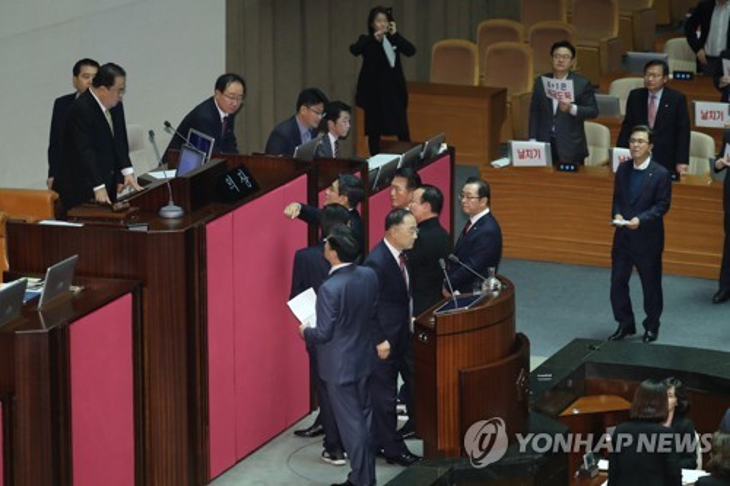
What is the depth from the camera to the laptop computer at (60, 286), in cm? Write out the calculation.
Edges: (77, 255), (38, 310)
Physical span across the line of sight ≈ 28.9 cm
Apparent span = sqrt((77 - 38)^2 + (310 - 255)^2) = 67 px
Focal length ≈ 3320 px
Depth = focal length * physical span / apparent span = 3320 * 28.9 / 67 = 1432.1 cm
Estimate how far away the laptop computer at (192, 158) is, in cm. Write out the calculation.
Edges: (186, 144), (186, 175)
Physical span across the line of sight ≈ 16.2 cm
Apparent span = 175 - 144 = 31 px
Depth = focal length * physical span / apparent span = 3320 * 16.2 / 31 = 1735.0 cm
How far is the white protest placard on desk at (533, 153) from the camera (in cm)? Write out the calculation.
Edges: (510, 153), (551, 153)
Physical span across the line of sight ≈ 28.7 cm
Apparent span = 551 - 510 = 41 px
Depth = focal length * physical span / apparent span = 3320 * 28.7 / 41 = 2324.0 cm
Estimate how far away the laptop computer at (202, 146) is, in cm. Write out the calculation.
Edges: (186, 138), (213, 150)
Physical span across the line of sight ≈ 15.8 cm
Apparent span = sqrt((213 - 186)^2 + (150 - 138)^2) = 30 px
Depth = focal length * physical span / apparent span = 3320 * 15.8 / 30 = 1748.5 cm
